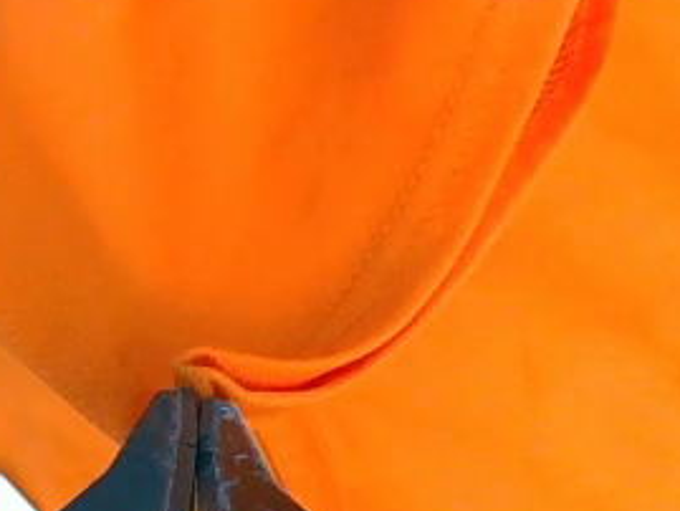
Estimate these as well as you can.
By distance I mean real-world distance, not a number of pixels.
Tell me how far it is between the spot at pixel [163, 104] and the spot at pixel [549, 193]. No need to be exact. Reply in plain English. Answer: Approximately 0.11 meters.
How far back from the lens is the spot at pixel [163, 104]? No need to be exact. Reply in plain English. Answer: 0.20 meters.
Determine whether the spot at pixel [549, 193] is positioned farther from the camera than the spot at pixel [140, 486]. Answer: yes
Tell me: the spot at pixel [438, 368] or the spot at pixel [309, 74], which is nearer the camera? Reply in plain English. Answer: The spot at pixel [309, 74], I think.
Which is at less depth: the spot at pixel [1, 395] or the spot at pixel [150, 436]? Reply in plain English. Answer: The spot at pixel [150, 436], by the look of it.
